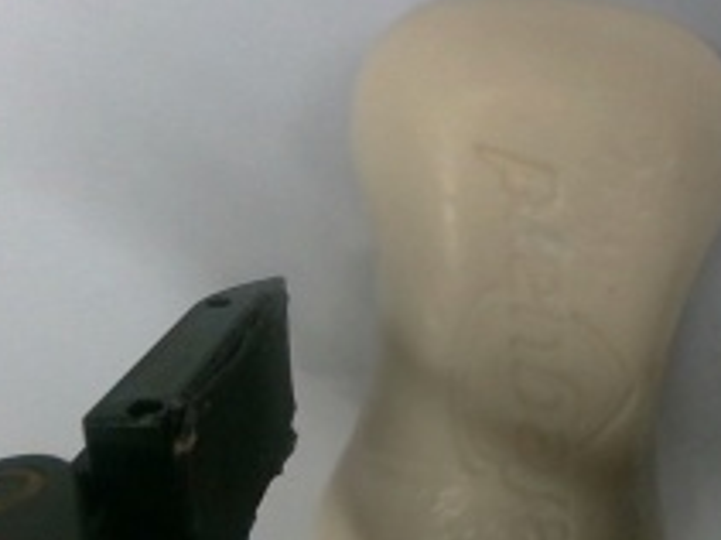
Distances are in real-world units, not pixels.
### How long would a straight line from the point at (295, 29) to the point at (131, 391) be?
About 7.0 centimeters.

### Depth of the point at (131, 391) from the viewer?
About 7.1 centimeters.

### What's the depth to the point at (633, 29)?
About 9.5 centimeters.

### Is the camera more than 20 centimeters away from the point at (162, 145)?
No.

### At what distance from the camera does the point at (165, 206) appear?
About 12.6 centimeters.

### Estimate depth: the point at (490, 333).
About 9.1 centimeters.

